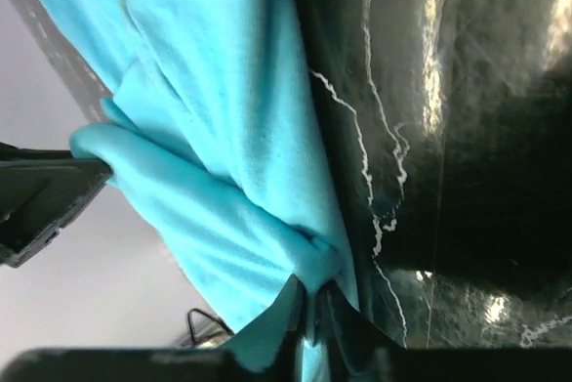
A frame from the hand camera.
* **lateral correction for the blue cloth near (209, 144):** left
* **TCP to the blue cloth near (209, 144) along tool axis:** 4.0 cm
